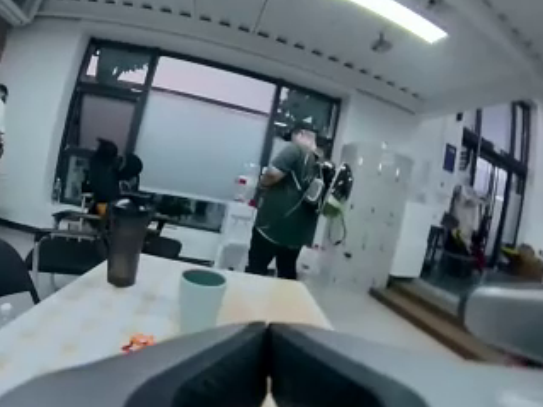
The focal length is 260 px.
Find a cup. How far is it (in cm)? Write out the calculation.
Pixel: (203, 298)
Edge pixels: (179, 300), (222, 300)
Span in the image = 222 - 179 = 43 px
True span ≈ 6.8 cm
Distance = focal length · true span / span in the image = 260 · 6.8 / 43 = 41.1 cm
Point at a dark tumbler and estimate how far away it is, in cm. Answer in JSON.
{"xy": [125, 244], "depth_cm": 53.1}
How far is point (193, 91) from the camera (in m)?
3.125
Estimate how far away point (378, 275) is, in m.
3.032
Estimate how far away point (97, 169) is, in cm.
220.9
